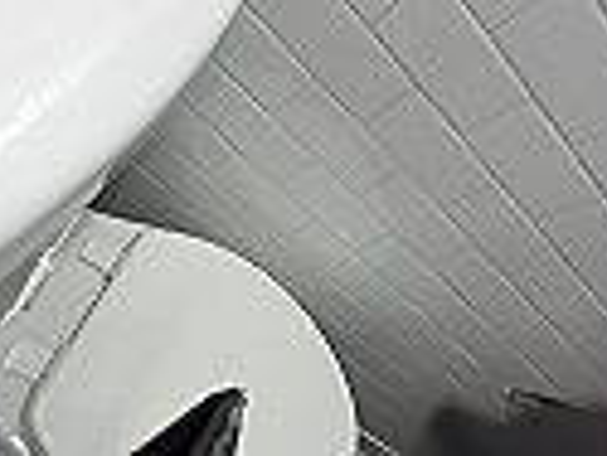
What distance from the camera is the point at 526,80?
413 millimetres

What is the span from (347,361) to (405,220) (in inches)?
17.16

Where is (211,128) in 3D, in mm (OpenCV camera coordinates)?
(-120, -130, 570)

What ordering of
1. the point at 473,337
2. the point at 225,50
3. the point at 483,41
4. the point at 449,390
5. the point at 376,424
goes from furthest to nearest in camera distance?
the point at 376,424 > the point at 449,390 > the point at 473,337 > the point at 225,50 > the point at 483,41

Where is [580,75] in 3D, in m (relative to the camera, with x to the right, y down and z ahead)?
(0.250, -0.138, 0.396)

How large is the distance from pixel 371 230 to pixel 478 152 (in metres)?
0.184

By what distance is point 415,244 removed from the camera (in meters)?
0.606

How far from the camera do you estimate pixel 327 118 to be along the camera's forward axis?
507 mm

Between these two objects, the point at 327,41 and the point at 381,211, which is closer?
the point at 327,41

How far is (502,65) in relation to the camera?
41.1cm

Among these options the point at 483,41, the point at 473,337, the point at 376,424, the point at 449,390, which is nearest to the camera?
the point at 483,41

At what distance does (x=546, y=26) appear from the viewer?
0.379m

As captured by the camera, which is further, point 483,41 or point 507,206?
point 507,206

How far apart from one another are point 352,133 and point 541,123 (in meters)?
0.196

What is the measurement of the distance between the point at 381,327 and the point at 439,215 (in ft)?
0.976

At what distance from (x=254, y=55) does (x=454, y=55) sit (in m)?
0.207

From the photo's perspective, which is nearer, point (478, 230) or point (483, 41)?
point (483, 41)

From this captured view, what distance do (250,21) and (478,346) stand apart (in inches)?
24.11

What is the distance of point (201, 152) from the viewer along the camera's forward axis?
60.7 cm

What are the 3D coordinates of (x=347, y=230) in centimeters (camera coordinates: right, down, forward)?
(6.2, 0.4, 62.4)

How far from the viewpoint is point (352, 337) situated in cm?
83.5

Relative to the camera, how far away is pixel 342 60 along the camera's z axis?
1.492 ft

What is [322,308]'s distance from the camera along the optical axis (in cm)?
78.8
